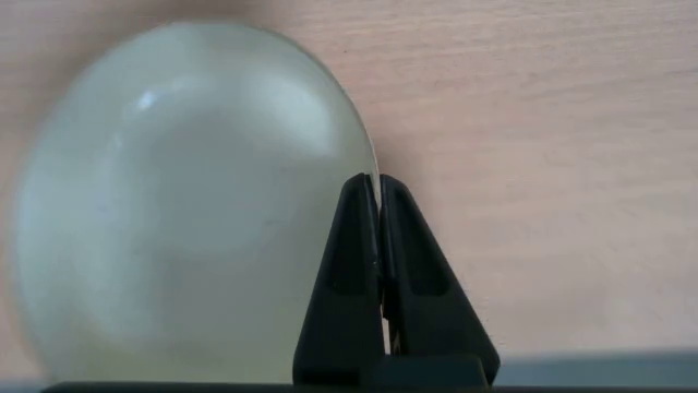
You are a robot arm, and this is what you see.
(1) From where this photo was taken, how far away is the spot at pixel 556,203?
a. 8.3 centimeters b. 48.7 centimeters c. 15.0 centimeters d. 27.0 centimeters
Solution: c
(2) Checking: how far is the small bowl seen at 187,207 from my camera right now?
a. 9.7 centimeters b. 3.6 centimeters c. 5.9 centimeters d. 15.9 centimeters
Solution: d
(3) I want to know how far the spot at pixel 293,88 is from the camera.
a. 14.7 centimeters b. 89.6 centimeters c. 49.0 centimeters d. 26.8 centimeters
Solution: a
